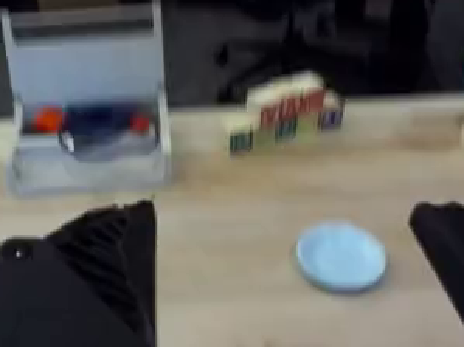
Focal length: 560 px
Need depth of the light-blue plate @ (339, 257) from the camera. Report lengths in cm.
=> Approximately 53 cm.
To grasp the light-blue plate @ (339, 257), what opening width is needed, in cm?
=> 8 cm
